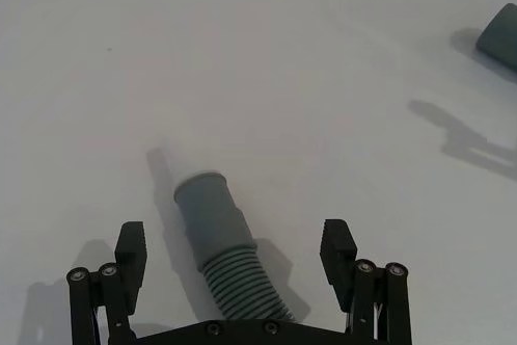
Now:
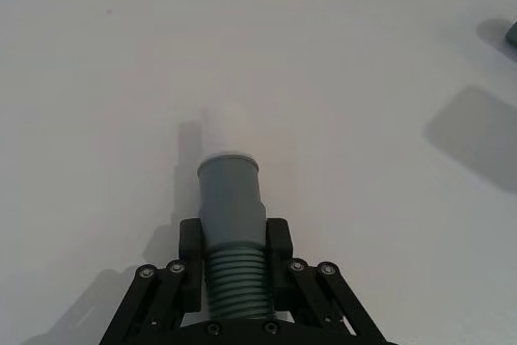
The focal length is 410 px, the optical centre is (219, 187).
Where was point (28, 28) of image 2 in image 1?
[37, 70]
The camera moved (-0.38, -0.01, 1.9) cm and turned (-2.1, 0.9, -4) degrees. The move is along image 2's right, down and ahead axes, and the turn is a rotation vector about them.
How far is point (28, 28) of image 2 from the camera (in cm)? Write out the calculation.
In image 1: (37, 70)
Lens distortion: small
Without the rotation = (37, 70) rotated by (2.1, -0.9, 4) degrees = (36, 40)
Shift in y = 40 − 28 = 12 px
Pixels from centre = 40 − 187 = -147 px
Depth = (focal length × move down − pixels from centre × move ahead) / shift = (410 × (-0.01) − (-147) × 1.9) / 12 = (-4.1 − (-279.3)) / 12 = 275.2 / 12 = 22.9 cm
